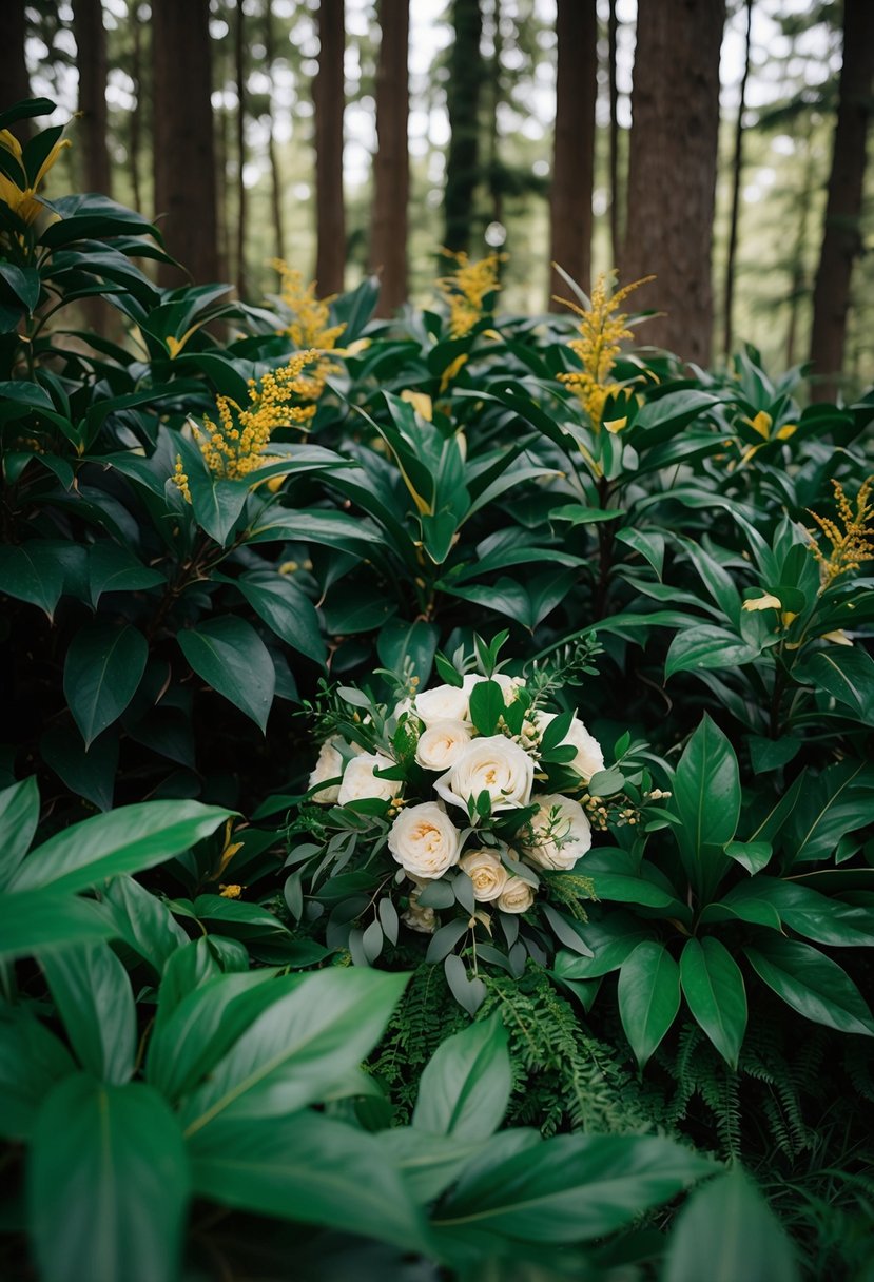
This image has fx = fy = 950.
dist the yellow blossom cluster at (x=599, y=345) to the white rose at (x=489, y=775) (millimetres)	591
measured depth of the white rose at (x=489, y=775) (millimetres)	871
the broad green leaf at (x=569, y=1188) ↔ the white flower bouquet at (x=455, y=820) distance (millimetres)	372
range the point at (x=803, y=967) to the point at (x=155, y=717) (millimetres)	724
